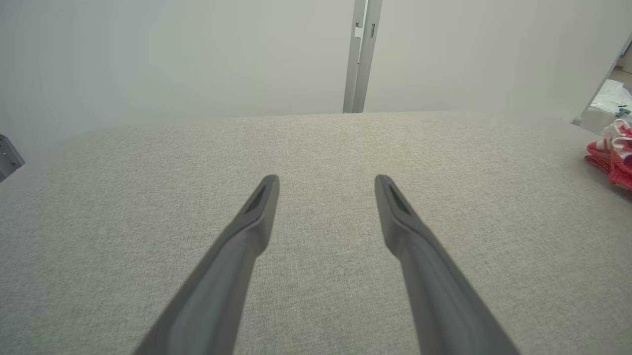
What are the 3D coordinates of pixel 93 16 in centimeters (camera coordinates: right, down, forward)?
(-51.2, -35.4, 51.8)

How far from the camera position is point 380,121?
44.2 cm

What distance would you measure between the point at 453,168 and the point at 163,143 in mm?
397

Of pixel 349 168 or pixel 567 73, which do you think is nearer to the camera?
pixel 349 168

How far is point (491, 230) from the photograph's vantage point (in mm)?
233

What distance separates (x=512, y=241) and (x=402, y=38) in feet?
2.147

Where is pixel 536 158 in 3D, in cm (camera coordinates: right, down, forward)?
(33.1, -1.7, 35.1)

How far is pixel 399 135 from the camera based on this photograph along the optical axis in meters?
0.383

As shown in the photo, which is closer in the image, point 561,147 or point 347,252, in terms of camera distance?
point 347,252

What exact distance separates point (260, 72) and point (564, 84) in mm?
1145

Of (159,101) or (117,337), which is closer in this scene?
(117,337)

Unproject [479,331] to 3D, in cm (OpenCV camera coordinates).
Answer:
(3.5, 3.5, 5.0)

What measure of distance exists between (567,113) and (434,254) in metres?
1.414

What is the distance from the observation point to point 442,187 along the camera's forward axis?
10.98 inches

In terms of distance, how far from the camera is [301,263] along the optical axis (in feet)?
0.644

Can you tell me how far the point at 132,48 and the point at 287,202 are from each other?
62.8 cm

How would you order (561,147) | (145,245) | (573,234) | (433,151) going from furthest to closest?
(561,147)
(433,151)
(573,234)
(145,245)

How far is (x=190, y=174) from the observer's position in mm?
278

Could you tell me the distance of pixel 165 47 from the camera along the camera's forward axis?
588 mm

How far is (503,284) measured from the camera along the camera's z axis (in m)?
0.193

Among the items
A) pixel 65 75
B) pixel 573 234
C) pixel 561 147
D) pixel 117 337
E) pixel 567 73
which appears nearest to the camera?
pixel 117 337

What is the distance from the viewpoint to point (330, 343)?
0.157 metres

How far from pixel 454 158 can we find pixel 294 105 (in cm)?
51.8
